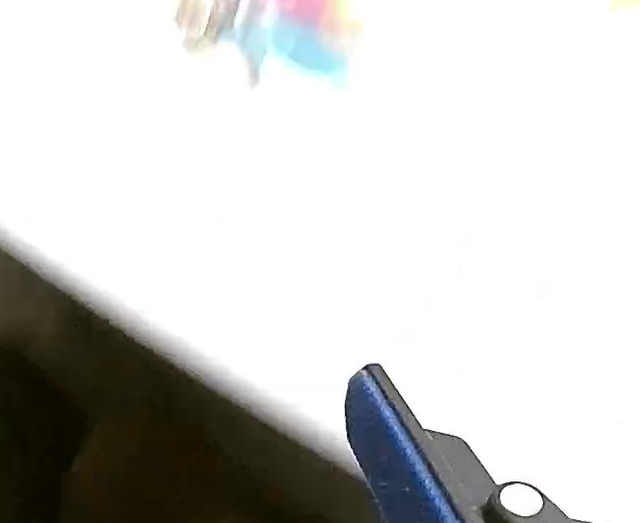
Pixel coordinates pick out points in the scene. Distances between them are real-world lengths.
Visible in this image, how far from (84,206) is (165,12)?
142mm

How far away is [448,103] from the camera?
0.794 ft

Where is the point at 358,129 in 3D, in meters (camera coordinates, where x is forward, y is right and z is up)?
(0.237, 0.015, 0.051)

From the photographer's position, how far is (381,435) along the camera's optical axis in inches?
4.06

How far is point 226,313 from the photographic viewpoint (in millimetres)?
191

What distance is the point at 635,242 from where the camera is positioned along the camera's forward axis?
0.196 metres

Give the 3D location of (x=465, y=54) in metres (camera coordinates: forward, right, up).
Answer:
(0.260, 0.068, 0.090)

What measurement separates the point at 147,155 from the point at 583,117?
182 mm

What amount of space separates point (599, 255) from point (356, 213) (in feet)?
0.288

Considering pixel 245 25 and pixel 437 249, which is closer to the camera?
pixel 437 249

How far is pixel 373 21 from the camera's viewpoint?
281mm

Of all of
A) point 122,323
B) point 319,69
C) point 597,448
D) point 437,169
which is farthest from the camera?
point 319,69

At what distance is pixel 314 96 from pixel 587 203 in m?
0.119

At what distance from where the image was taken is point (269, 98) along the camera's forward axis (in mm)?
252

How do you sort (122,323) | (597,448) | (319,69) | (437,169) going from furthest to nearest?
(319,69) > (437,169) > (122,323) > (597,448)

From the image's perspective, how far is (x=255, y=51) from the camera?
27.3cm

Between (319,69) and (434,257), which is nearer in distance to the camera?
(434,257)

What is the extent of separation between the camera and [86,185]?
9.06 inches

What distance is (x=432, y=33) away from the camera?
27.2 cm

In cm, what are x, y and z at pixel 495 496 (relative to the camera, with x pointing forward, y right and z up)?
(8.2, 2.7, -3.3)

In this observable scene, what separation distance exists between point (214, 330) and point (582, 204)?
136 millimetres

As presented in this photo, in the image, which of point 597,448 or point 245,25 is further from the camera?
point 245,25

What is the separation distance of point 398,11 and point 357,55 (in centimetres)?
4.3
